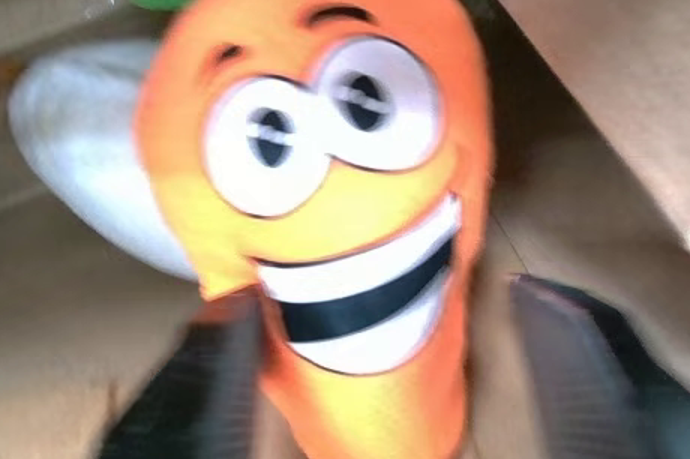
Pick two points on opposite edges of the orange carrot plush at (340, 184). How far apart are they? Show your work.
Physical size ≈ 6.0 cm
Edges: (161, 207), (490, 166)
Size in pixels = √((490 - 161)² + (207 - 166)²) = 332 px
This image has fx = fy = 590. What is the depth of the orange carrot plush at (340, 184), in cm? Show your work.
Depth = focal length × physical size / size in pixels = 590 × 6.0 / 332 = 10.7 cm
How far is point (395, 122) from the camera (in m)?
0.099
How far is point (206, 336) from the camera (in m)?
0.083
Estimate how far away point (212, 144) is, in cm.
10.2
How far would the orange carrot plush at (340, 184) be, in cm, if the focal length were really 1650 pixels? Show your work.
Depth = focal length × physical size / size in pixels = 1650 × 6.0 / 332 = 29.8 cm
